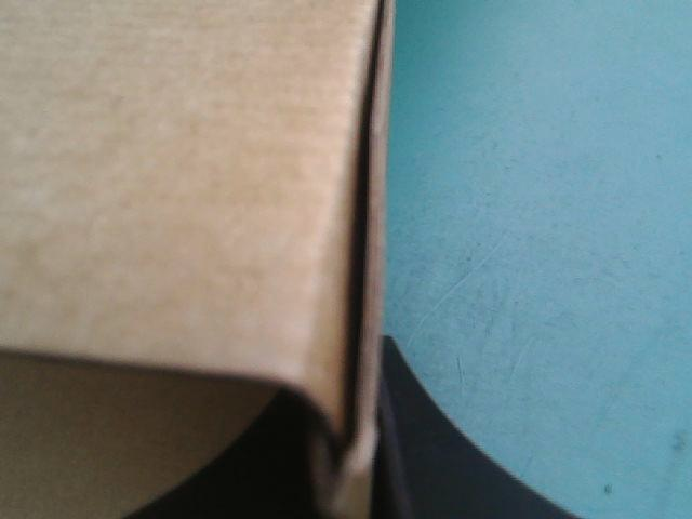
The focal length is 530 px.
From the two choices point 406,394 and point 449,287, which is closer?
point 406,394

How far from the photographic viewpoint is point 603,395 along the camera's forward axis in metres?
0.241

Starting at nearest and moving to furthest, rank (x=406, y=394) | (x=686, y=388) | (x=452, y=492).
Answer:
(x=452, y=492)
(x=406, y=394)
(x=686, y=388)

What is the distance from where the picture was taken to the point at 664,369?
243mm

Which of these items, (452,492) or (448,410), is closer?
(452,492)

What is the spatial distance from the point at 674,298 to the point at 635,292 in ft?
0.056

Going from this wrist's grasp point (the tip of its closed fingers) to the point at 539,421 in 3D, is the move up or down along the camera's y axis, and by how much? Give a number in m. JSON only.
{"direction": "down", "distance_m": 0.051}

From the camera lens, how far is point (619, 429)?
234mm

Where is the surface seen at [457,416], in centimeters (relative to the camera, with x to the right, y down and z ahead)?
(5.1, 8.2, 24.2)

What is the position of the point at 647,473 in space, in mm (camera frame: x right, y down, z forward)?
(127, 100, 226)

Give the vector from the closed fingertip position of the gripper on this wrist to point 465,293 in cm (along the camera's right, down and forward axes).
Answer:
(5.9, -0.3, 14.3)

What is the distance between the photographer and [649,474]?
226mm

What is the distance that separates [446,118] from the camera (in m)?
0.312

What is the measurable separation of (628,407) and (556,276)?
2.57 inches

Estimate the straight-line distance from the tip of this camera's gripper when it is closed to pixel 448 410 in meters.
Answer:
0.138

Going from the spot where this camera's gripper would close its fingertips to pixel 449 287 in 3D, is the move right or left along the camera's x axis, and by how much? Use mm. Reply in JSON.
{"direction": "right", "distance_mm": 51}

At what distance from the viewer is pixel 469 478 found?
68mm

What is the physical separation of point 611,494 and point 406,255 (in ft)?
0.447

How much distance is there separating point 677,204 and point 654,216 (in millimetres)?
14

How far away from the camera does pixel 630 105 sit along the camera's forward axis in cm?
30.4

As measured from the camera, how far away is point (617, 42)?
0.325 metres

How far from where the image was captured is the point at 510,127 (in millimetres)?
305

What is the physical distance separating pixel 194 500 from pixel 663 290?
0.259 m

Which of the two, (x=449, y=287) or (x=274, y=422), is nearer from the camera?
(x=274, y=422)

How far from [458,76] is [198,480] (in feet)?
0.985

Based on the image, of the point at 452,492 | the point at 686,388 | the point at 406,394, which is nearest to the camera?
the point at 452,492

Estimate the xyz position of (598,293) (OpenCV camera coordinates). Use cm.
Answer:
(12.3, 2.9, 26.0)
